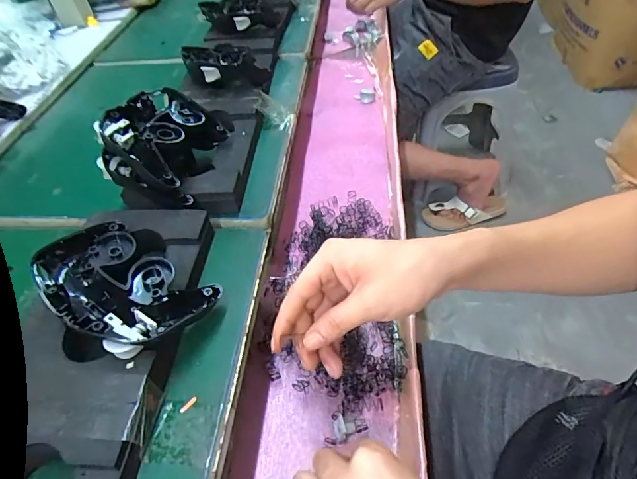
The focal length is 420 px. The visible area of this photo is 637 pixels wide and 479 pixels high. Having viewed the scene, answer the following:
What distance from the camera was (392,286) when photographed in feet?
0.993

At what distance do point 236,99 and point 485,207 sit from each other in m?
1.073

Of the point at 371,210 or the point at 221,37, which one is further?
the point at 221,37

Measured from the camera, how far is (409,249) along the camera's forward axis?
31.4cm

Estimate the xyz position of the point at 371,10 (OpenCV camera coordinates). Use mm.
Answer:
(120, -522, 951)

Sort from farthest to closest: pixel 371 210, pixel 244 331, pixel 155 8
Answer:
pixel 155 8, pixel 371 210, pixel 244 331

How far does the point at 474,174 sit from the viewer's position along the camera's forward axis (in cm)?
129.9

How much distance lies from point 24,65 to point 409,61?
0.908 meters

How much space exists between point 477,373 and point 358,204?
0.265 m

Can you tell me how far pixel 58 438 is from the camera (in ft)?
0.917

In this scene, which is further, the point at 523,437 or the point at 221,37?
the point at 221,37

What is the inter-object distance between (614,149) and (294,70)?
1.323 metres

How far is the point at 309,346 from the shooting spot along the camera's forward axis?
322mm

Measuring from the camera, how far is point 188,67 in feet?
1.949

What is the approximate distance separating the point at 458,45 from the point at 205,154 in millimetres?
835

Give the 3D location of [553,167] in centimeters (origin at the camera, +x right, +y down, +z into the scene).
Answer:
(89.0, -27.2, 158.1)

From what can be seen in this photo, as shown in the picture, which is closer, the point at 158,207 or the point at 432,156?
the point at 158,207

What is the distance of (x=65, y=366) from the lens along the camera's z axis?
1.046 feet

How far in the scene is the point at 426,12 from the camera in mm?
1095

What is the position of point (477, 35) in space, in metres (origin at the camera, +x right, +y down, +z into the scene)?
(0.406, -0.521, 1.066)

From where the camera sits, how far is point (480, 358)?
50.2 centimetres

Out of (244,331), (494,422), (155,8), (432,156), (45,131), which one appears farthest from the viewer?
(432,156)

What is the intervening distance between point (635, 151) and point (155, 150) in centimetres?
163.2
